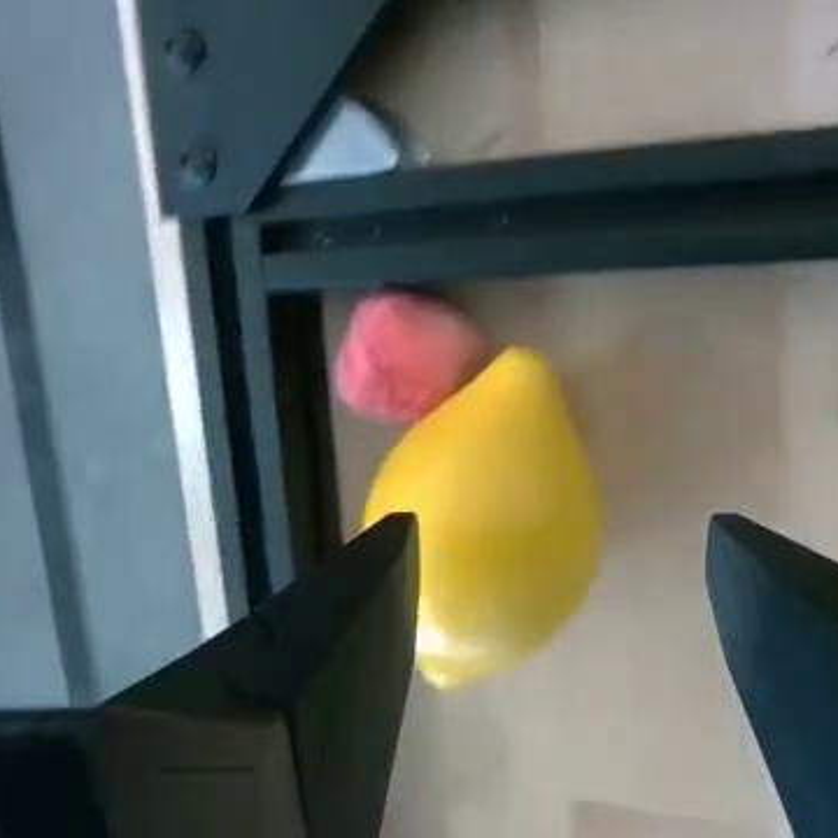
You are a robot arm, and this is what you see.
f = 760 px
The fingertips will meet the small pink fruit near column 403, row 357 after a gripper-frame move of 3 cm to the left, 2 cm up and 4 cm forward.
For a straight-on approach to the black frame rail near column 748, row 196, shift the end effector 3 cm to the right and 5 cm up.
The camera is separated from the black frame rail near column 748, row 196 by 12 cm.
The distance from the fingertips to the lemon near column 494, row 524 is 2 cm.
